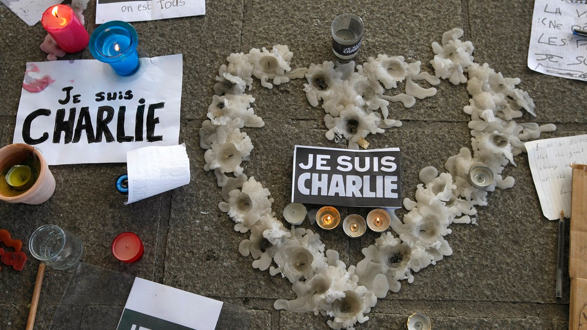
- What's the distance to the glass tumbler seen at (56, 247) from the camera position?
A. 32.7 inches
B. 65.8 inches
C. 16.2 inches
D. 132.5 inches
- A
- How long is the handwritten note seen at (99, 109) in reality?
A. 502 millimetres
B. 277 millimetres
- B
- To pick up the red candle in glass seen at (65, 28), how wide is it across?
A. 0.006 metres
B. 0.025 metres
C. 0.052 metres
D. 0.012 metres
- C
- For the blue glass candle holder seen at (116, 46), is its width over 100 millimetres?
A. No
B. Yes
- A
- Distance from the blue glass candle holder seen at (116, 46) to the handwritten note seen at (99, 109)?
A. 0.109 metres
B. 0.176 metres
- A
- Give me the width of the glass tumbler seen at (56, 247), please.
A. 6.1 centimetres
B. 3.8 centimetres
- A
